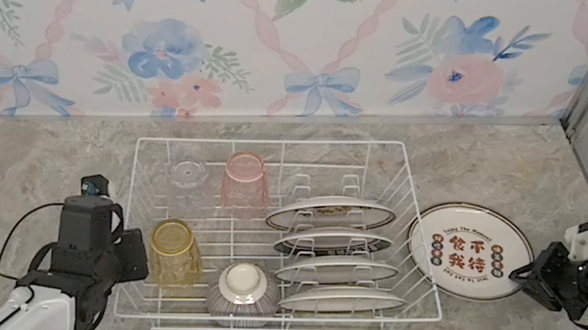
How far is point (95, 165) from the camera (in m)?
1.16
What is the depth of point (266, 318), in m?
0.92
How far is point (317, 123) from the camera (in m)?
1.23
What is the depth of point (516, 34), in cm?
112.1
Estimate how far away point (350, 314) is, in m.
0.94
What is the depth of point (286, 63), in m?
1.17
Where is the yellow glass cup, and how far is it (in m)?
(176, 262), 0.925 m
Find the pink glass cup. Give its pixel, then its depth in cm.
(251, 191), 101.8 cm
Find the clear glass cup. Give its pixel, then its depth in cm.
(193, 168), 101.8 cm
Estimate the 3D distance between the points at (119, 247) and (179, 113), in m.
0.48
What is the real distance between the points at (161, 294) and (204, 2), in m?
0.49
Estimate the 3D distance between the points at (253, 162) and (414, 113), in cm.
42.1
